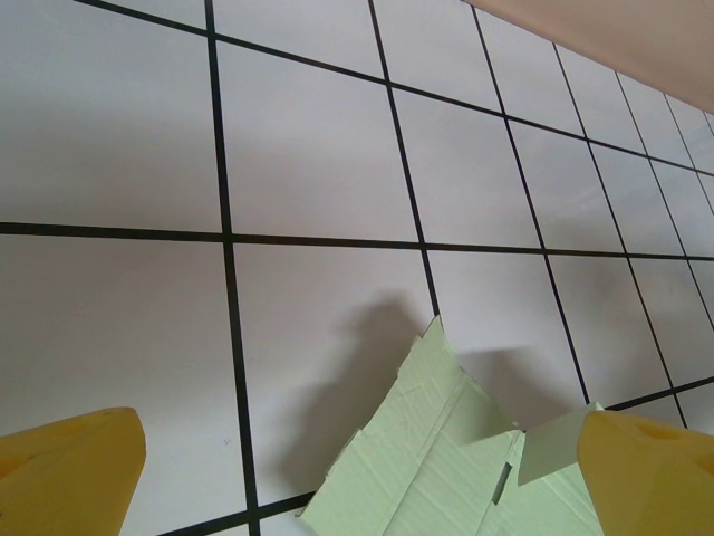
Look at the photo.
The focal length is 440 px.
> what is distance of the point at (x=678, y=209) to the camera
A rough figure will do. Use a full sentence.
In this image, the depth of the point at (x=678, y=209) is roughly 41 cm.
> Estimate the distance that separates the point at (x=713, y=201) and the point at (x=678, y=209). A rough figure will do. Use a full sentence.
As the crow flies, the point at (x=713, y=201) to the point at (x=678, y=209) is 9 cm.
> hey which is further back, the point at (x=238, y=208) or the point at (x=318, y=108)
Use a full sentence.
Between the point at (x=238, y=208) and the point at (x=318, y=108), the object deeper in the scene is the point at (x=318, y=108).
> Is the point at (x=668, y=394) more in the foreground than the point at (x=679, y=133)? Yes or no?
Yes.
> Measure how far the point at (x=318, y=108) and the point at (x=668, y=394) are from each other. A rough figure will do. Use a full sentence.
The point at (x=318, y=108) and the point at (x=668, y=394) sit about 30 cm from each other.
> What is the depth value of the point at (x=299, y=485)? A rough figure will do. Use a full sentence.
The camera sees the point at (x=299, y=485) at a depth of 16 cm.
